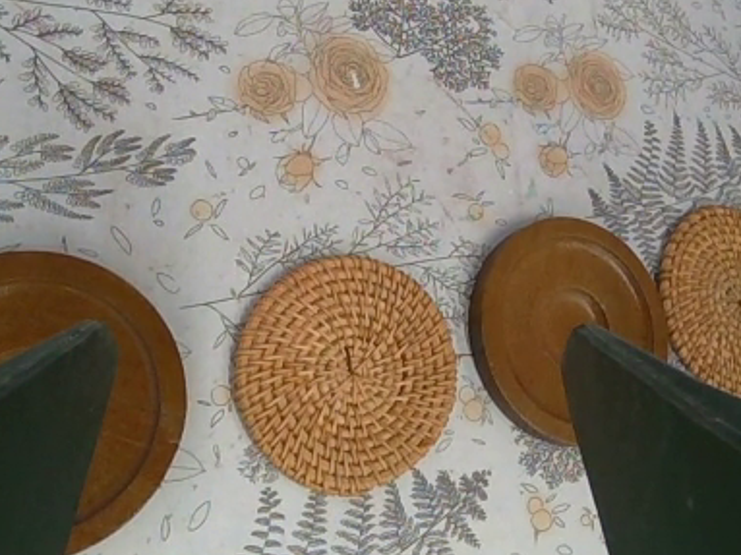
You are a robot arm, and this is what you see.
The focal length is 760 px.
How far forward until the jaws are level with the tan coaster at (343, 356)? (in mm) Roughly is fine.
85

